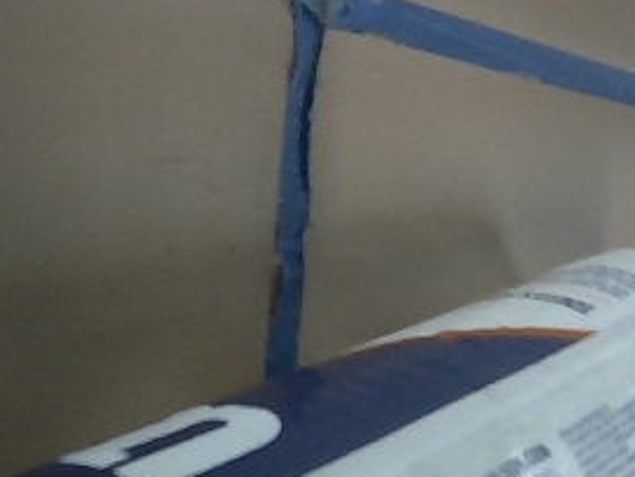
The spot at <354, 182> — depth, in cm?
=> ~23.8 centimeters.
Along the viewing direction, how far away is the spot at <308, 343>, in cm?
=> ~23.2 centimeters.
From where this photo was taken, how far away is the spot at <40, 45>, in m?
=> ~0.176 meters.
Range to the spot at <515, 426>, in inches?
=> ~6.8 inches.
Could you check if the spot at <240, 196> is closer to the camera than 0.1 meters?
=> No.
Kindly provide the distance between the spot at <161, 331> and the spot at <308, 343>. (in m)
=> ~0.042 meters.
